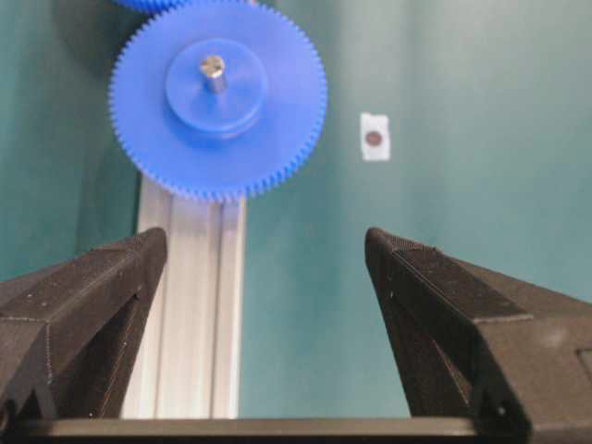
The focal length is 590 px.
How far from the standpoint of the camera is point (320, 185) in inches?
14.25

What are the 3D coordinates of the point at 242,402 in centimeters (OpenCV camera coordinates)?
(-2.4, 10.3, 32.9)

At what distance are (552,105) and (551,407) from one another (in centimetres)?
33.3

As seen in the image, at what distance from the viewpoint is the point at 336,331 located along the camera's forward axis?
13.34 inches

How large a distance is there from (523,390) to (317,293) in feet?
0.847

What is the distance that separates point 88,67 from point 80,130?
0.150 ft

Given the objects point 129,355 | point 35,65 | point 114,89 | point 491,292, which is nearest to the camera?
point 491,292

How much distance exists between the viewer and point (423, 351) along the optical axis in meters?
0.133

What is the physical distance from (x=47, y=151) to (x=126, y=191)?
0.058m

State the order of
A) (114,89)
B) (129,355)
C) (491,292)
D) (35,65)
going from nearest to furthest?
(491,292)
(129,355)
(114,89)
(35,65)

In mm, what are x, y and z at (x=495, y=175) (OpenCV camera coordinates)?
(130, -27, 363)

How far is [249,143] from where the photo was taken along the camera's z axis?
31.7 cm

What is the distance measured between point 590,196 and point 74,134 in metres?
0.324

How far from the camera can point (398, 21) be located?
394 mm

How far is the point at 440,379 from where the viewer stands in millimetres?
127

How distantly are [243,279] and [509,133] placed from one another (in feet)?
0.624

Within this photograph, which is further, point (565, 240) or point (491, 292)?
point (565, 240)

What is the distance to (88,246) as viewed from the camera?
35.4 centimetres

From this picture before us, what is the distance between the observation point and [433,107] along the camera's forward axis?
0.376m

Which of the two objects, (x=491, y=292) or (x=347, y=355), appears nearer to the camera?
(x=491, y=292)

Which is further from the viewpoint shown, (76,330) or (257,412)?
(257,412)

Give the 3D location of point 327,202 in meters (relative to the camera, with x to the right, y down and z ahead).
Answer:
(0.026, -0.010, 0.359)

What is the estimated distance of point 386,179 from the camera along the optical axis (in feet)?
1.189
